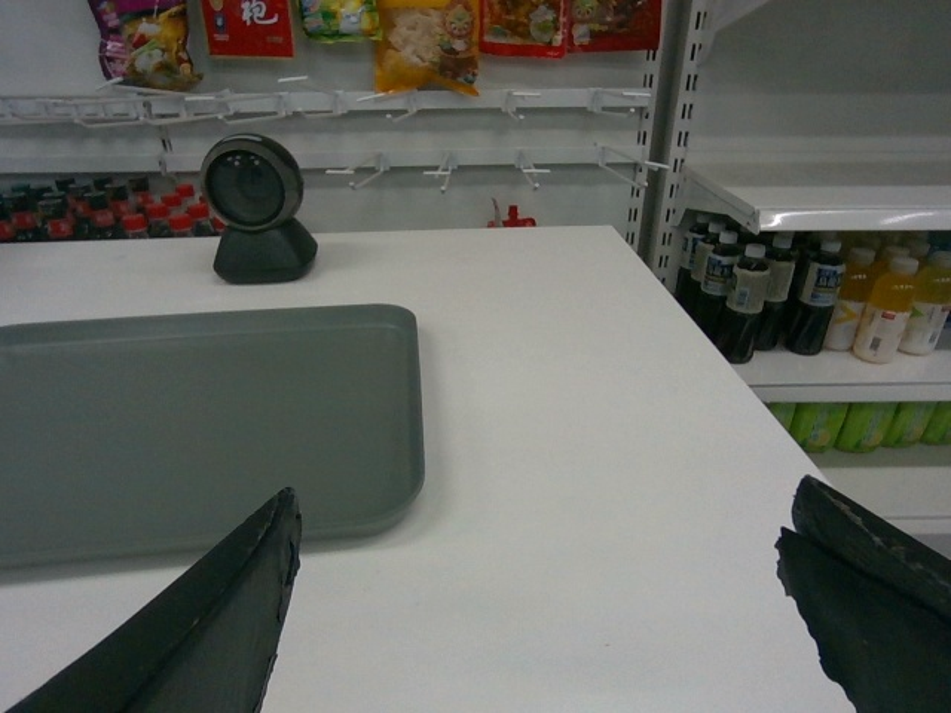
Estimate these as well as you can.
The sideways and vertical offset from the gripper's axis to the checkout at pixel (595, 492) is 4.9 cm to the right and 16.1 cm down.
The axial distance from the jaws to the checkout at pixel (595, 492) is 18.1 cm.
